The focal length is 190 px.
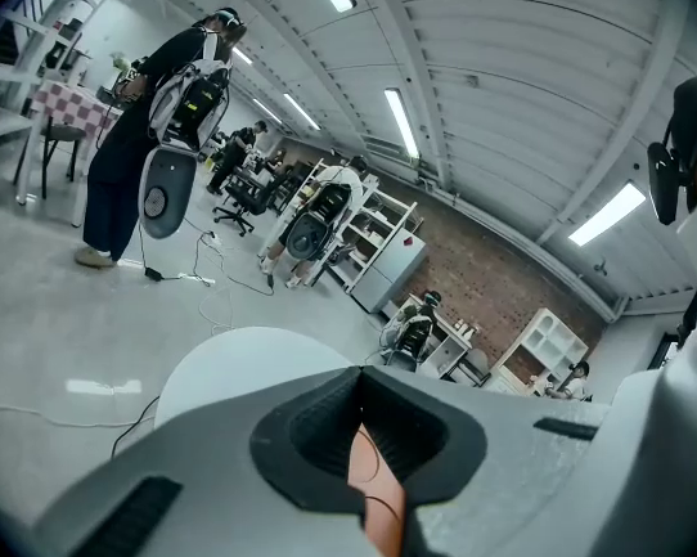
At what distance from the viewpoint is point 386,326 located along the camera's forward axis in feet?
10.505

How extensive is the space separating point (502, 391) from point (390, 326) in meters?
1.949

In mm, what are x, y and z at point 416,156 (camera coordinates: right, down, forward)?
(1080, -1985, 2723)

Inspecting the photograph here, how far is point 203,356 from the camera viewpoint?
27.5 cm

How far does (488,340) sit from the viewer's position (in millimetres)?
2798

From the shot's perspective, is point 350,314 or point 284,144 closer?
point 350,314

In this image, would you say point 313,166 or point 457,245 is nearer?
point 457,245

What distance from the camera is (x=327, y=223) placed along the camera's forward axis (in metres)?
1.946

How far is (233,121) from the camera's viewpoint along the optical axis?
4.169 meters

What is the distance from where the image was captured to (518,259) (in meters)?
2.754

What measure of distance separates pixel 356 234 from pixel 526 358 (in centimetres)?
408.8

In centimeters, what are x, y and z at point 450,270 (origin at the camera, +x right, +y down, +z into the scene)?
(191.1, -13.9, 336.6)

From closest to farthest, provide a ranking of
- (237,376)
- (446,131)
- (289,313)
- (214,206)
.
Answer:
(237,376) < (289,313) < (446,131) < (214,206)

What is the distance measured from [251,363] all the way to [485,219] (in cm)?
377.5

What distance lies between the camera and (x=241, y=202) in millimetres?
2442

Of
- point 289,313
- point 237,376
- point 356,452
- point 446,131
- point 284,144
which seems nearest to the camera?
point 356,452

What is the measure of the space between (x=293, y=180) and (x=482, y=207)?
5.015 meters

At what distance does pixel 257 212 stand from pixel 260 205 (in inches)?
5.32

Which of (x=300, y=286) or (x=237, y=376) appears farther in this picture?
(x=300, y=286)

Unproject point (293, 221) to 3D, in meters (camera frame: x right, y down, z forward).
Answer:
(-0.569, -0.585, 1.936)

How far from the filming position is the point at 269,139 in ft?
16.405

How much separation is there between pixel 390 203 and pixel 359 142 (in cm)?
214.9

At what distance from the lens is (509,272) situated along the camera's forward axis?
2811 millimetres
